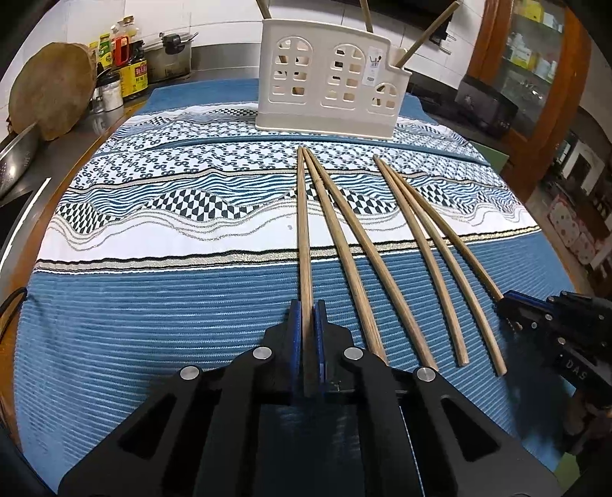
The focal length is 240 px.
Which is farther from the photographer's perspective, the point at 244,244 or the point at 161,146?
the point at 161,146

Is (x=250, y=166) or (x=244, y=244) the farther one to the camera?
(x=250, y=166)

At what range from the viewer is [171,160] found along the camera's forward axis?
20.3 centimetres

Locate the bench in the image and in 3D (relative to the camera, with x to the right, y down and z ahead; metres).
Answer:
[152, 306], at (-0.093, 0.035, 0.116)

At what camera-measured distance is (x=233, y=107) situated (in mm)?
321

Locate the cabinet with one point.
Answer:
[536,57]

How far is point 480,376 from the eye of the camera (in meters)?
0.112

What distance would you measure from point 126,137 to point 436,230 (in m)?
0.401

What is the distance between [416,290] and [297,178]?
139mm

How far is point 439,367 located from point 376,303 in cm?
6.1

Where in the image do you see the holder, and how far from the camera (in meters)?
[328, 77], 0.217 meters

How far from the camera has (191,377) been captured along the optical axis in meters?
0.064

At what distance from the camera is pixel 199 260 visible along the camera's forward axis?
14.1 cm

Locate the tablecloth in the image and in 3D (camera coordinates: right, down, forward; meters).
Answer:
[191, 313], at (-0.067, 0.038, 0.119)

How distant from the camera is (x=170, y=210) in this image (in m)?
0.164

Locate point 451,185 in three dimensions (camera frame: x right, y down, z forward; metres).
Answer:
(0.186, -0.081, 0.259)

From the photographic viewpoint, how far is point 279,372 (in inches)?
2.95

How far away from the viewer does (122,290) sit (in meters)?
0.117

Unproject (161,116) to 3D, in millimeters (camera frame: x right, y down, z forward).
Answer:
(-241, -215, 287)

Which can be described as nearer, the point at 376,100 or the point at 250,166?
the point at 250,166

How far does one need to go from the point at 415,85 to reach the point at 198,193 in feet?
3.567
